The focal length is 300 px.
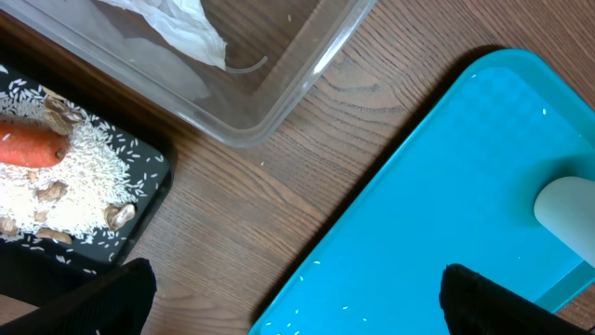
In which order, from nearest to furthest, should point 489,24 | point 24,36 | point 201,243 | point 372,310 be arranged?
point 24,36 → point 489,24 → point 201,243 → point 372,310

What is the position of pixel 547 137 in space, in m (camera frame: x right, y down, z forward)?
(0.237, -0.029, 0.284)

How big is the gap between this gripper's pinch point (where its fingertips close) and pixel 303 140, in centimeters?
18.1

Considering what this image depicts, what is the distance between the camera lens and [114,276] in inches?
3.04

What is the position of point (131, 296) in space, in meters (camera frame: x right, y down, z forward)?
(-0.046, 0.035, 0.083)

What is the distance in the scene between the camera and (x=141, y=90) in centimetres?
14.4

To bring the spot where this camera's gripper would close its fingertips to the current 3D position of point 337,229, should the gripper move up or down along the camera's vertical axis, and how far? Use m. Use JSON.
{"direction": "down", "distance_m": 0.027}

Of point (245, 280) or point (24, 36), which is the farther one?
point (245, 280)

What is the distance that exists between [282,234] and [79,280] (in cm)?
20.1

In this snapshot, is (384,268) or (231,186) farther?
(384,268)

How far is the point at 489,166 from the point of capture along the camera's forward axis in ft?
0.953

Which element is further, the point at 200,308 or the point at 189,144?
the point at 200,308

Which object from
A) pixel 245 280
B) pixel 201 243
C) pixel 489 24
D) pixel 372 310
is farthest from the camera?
pixel 372 310

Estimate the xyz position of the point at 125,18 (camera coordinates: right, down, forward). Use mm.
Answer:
(-121, -105, 210)

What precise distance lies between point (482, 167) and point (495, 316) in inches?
10.15

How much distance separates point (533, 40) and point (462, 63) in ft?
0.203

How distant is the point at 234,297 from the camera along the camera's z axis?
32.8cm

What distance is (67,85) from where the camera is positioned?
0.761 ft

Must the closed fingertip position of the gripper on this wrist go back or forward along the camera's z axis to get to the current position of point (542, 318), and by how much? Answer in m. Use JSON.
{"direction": "back", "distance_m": 0.034}

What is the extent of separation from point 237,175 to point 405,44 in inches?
7.11

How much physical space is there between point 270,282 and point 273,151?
0.149 metres

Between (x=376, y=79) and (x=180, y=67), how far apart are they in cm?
15.7

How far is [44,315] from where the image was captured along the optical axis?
5.9cm

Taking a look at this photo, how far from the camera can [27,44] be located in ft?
0.722

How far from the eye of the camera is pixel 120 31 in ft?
0.681

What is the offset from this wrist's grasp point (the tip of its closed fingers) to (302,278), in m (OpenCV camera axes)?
(0.005, 0.084, 0.225)

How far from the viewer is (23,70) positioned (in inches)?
8.79
